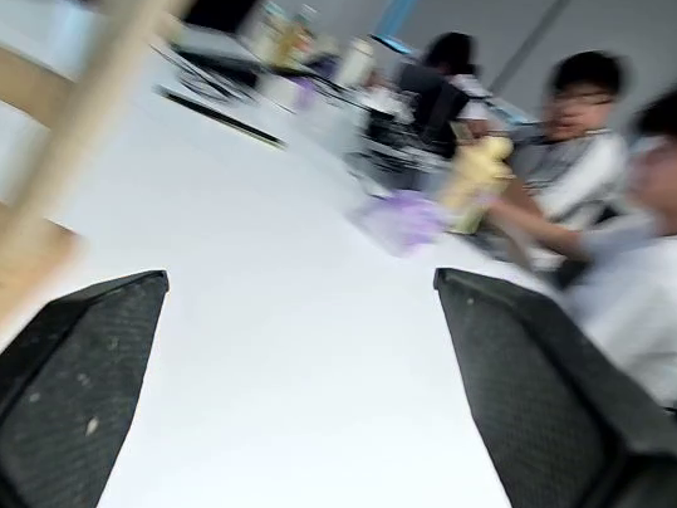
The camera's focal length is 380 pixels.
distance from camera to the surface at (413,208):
21.8 inches.
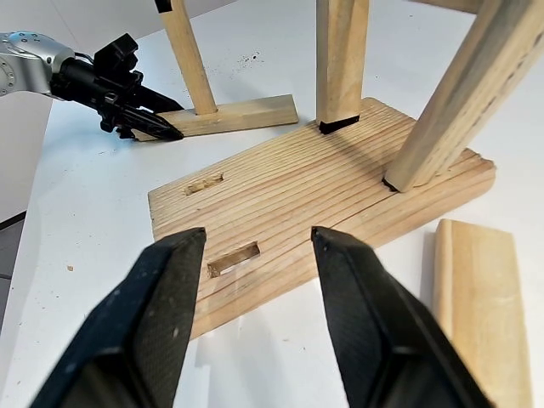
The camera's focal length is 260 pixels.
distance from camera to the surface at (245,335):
6.2 inches.
